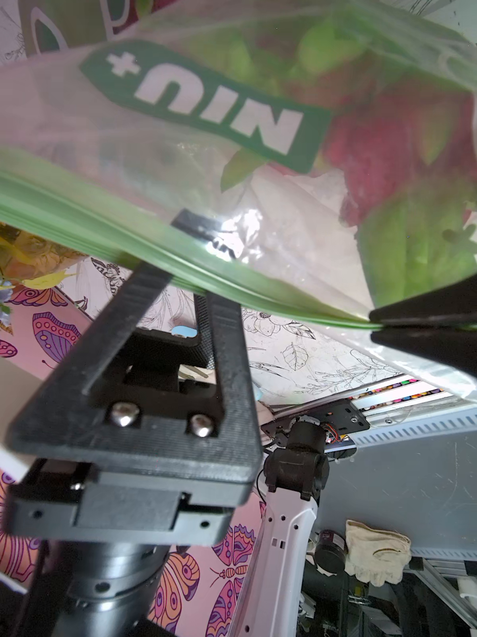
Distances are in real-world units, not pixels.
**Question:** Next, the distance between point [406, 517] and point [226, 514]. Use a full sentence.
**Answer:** The 3D distance between point [406, 517] and point [226, 514] comes to 0.697 meters.

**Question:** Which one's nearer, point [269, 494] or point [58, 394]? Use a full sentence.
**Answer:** Of point [269, 494] and point [58, 394], nearest the camera position is point [58, 394].

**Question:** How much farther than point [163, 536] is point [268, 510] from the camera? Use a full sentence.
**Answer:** Behind point [163, 536], at a greater camera distance, sits point [268, 510], by 0.311 meters.

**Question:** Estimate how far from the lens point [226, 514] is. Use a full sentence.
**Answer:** Relative to the camera, point [226, 514] sits at a depth of 0.085 meters.

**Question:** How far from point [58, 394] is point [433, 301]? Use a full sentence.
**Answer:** The distance separating point [433, 301] and point [58, 394] is roughly 0.093 meters.

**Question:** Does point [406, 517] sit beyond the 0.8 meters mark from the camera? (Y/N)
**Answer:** N

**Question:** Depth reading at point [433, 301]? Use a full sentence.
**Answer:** The z-distance from the camera to point [433, 301] is 0.068 meters.

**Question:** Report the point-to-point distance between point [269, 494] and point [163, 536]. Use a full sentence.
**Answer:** The distance separating point [269, 494] and point [163, 536] is roughly 0.391 meters.

